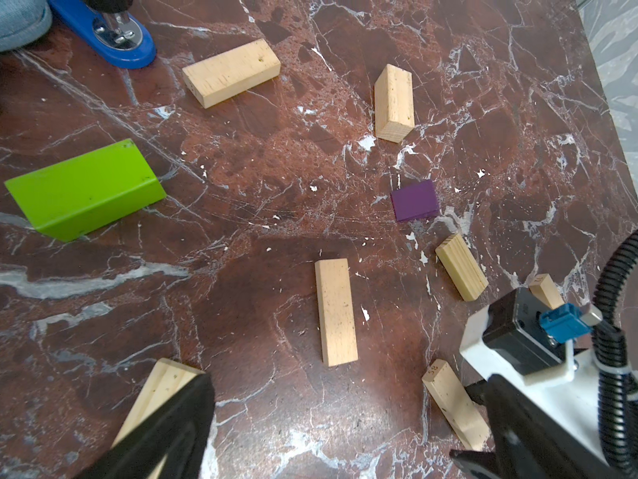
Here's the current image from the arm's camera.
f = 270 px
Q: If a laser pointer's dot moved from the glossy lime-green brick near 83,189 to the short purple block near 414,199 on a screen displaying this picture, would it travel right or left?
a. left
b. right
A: b
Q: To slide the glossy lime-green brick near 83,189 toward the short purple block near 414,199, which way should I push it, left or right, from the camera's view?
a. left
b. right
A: b
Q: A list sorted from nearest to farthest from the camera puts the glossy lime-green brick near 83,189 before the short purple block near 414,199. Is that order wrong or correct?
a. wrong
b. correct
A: b
